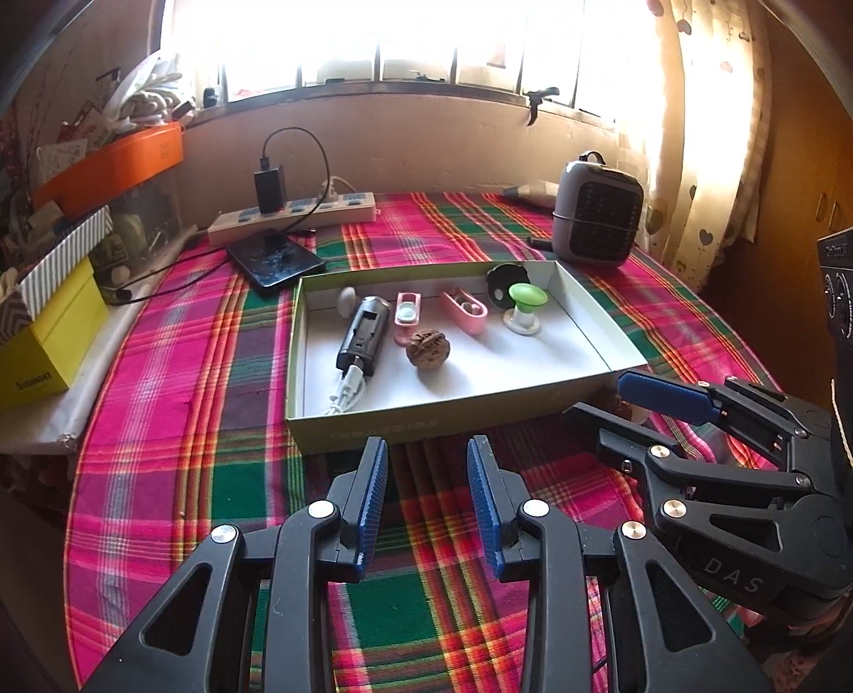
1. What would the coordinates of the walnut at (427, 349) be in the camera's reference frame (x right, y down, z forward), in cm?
(0.1, -0.8, 21.9)
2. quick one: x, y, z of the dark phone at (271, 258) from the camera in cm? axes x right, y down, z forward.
(-17.6, -11.7, 33.0)
